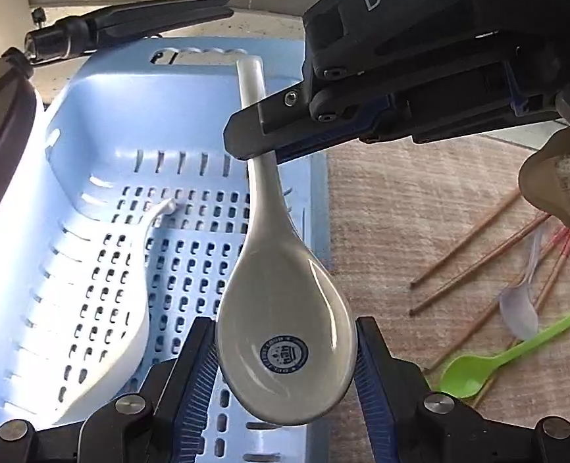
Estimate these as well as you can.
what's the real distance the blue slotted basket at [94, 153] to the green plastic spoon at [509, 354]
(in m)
0.324 metres
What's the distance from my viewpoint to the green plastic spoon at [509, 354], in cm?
21.4 centimetres
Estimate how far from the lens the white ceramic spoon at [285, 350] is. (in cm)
11.6 centimetres
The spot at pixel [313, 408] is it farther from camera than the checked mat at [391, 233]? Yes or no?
no
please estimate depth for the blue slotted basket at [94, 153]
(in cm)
28.2 centimetres
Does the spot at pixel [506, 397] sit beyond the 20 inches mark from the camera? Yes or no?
no
